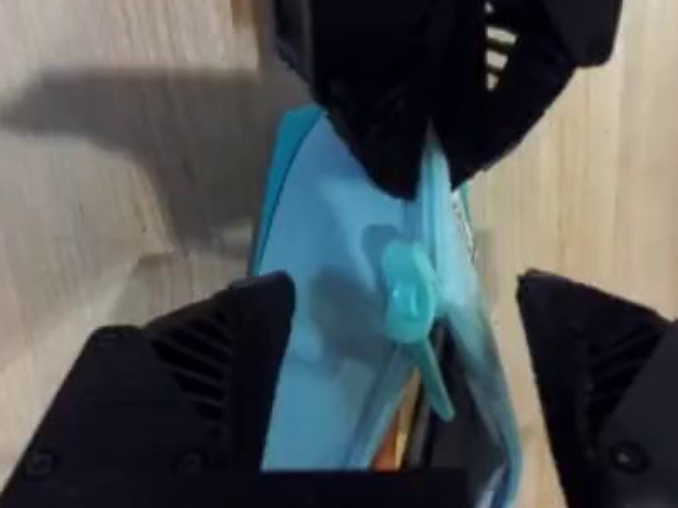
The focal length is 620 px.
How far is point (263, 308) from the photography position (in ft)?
0.564

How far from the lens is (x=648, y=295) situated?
1.065 ft

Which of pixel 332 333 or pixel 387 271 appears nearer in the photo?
pixel 387 271

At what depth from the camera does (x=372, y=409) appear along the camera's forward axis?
205 mm

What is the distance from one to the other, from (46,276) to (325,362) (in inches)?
4.62

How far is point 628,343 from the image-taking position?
136mm

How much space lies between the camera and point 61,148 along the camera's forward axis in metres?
0.240

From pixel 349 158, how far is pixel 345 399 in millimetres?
81

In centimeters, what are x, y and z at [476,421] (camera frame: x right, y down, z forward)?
(4.6, 5.6, 20.4)

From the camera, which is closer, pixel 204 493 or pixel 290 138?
pixel 204 493

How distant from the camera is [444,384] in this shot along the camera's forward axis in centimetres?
19.3

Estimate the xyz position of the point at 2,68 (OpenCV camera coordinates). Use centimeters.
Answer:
(-11.8, -6.6, 22.9)

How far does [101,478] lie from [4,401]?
174mm

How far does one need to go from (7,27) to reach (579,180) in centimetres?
24.9

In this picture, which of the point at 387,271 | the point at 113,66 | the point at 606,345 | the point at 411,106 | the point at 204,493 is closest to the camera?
the point at 204,493

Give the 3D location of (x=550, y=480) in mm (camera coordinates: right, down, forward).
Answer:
(120, 128, 339)

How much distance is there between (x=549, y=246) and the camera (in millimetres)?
301

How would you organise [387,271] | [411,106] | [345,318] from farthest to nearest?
[345,318]
[387,271]
[411,106]

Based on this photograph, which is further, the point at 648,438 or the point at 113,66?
the point at 113,66

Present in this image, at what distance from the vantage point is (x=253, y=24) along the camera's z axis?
244mm

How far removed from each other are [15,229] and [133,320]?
0.180 feet

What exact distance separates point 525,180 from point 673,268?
0.362ft

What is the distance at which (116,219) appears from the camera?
0.251 metres
